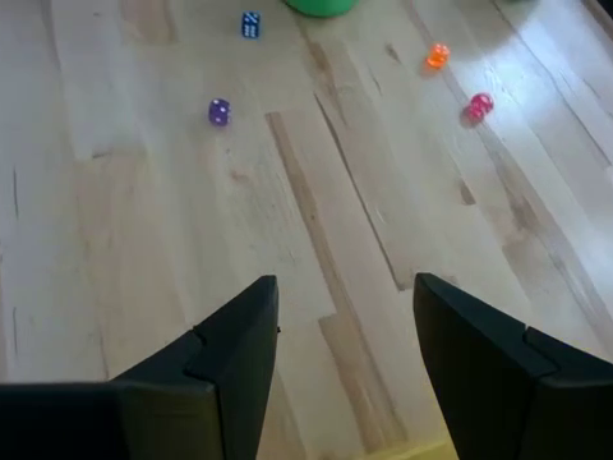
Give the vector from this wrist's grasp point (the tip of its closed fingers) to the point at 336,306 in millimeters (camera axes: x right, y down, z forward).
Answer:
(6, 29, 151)

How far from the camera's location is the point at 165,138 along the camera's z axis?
289mm

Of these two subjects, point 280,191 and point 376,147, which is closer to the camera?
point 280,191

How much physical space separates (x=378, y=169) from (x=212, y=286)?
146 millimetres

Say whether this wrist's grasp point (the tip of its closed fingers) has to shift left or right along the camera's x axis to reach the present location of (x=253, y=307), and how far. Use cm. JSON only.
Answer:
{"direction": "left", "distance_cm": 2.4}

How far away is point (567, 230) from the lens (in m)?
0.312

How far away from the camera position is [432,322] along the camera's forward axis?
9.9 cm

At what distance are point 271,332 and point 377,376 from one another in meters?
0.175

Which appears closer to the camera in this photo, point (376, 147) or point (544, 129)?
point (376, 147)

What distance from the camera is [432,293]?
100 mm

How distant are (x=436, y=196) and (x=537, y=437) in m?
0.257

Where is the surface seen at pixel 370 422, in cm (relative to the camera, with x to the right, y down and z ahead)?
(3.7, 10.9, 23.5)

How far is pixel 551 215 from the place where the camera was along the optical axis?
0.316m

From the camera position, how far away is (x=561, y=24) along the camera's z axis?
0.418m

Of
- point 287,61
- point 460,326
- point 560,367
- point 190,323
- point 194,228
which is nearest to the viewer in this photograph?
point 560,367

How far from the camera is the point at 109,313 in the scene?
0.777ft

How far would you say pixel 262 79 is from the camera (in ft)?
1.064

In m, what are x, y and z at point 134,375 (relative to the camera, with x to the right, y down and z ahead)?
(-0.025, 0.021, 0.061)

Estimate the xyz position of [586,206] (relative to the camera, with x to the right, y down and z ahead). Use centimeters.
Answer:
(22.4, -1.9, 32.5)

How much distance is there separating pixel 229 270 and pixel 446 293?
0.596 ft

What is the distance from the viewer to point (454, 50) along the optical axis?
1.230ft

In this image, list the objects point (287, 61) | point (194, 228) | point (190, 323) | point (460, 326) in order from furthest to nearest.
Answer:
point (287, 61) > point (194, 228) > point (190, 323) > point (460, 326)

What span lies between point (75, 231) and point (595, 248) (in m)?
0.364

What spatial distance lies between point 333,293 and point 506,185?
0.167 m

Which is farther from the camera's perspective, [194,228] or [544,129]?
[544,129]

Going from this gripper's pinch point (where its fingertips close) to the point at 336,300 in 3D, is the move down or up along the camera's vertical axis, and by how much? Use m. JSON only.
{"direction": "down", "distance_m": 0.026}

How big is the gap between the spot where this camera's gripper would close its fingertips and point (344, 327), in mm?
152
